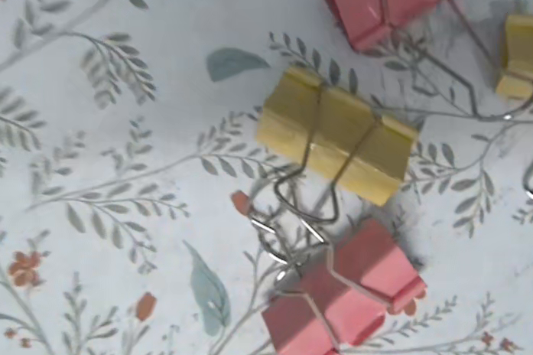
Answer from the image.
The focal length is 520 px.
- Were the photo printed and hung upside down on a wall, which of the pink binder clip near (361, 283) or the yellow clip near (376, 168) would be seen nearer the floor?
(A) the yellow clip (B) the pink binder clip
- (A)
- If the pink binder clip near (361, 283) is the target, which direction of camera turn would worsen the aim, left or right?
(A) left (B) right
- (A)
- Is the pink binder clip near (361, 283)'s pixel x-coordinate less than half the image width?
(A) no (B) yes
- (A)
